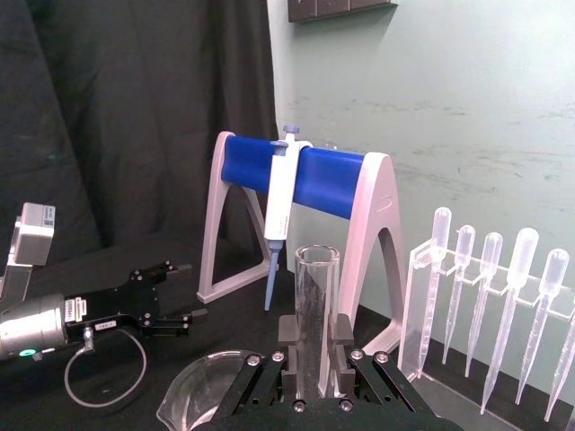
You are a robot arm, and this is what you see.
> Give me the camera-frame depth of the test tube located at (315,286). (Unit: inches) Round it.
Roughly 5 inches from the viewpoint.
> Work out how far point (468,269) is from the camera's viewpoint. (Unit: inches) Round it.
Estimated at 13 inches.
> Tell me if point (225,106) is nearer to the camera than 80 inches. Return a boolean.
True
